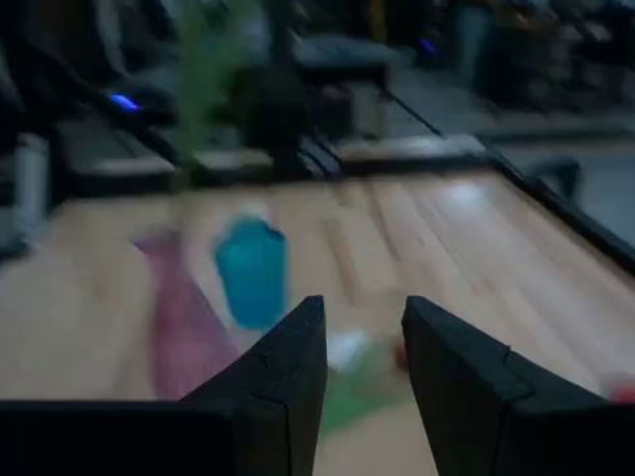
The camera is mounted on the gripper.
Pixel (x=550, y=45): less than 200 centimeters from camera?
nope
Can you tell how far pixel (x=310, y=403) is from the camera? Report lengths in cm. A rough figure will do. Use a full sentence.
Measured from the camera, pixel (x=310, y=403) is 8 centimeters away.
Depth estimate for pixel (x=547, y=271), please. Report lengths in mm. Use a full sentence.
Pixel (x=547, y=271) has a depth from the camera of 468 millimeters.
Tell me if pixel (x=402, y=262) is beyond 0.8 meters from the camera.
nope
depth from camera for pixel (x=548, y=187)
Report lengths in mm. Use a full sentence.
Along the camera's viewing axis, pixel (x=548, y=187) is 628 millimeters out.
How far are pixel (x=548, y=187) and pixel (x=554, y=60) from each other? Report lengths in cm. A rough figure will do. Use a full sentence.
The real-world distance between pixel (x=548, y=187) and pixel (x=554, y=60) is approximately 406 centimeters.
